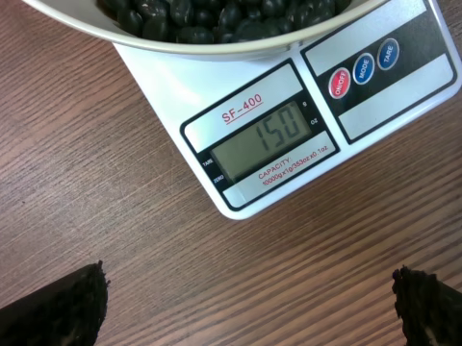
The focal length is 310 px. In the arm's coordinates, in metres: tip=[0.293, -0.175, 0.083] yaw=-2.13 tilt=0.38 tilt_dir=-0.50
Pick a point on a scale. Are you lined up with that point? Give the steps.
Scale: at (269, 118)
Where the gripper would land: (260, 217)
Gap right in the picture ≈ 0.004 m
Gap up in the picture ≈ 0.057 m
Picture right, in the arm's axes = (cos(yaw), sin(yaw)) = (cos(-2.13), sin(-2.13)) = (-0.531, -0.848)
Picture up, in the arm's axes = (-sin(yaw), cos(yaw)) = (0.848, -0.531)
Move = gap right * picture right + gap up * picture up = 0.004 * (-0.531, -0.848) + 0.057 * (0.848, -0.531) = (0.046, -0.034) m
New position = tip + move = (0.293, -0.175) + (0.046, -0.034) = (0.339, -0.209) m
Distance to move = sqrt(0.046^2 + (-0.034)^2) = 0.057 m
Lined up (within 0.02 m)? 0.057 >= 0.02, so no
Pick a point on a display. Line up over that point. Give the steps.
Display: at (263, 140)
Where the gripper would land: (260, 217)
Gap right in the picture ≈ 0.001 m
Gap up in the picture ≈ 0.045 m
Picture right, in the arm's axes = (cos(yaw), sin(yaw)) = (cos(-2.13), sin(-2.13)) = (-0.531, -0.848)
Picture up, in the arm's axes = (-sin(yaw), cos(yaw)) = (0.848, -0.531)
Move = gap right * picture right + gap up * picture up = 0.001 * (-0.531, -0.848) + 0.045 * (0.848, -0.531) = (0.038, -0.025) m
New position = tip + move = (0.293, -0.175) + (0.038, -0.025) = (0.331, -0.200) m
Distance to move = sqrt(0.038^2 + (-0.025)^2) = 0.045 m
Lined up already (within 0.02 m)? 0.045 >= 0.02, so no
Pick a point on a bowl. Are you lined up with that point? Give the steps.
Bowl: at (86, 23)
Where the gripper would land: (260, 217)
Gap right in the picture ≈ -0.042 m
Gap up in the picture ≈ 0.071 m
Picture right, in the arm's axes = (cos(yaw), sin(yaw)) = (cos(-2.13), sin(-2.13)) = (-0.531, -0.848)
Picture up, in the arm's axes = (-sin(yaw), cos(yaw)) = (0.848, -0.531)
Move = gap right * picture right + gap up * picture up = -0.042 * (-0.531, -0.848) + 0.071 * (0.848, -0.531) = (0.083, -0.002) m
New position = tip + move = (0.293, -0.175) + (0.083, -0.002) = (0.376, -0.177) m
Distance to move = sqrt(0.083^2 + (-0.002)^2) = 0.083 m
Lined up (within 0.02 m)? 0.083 >= 0.02, so no
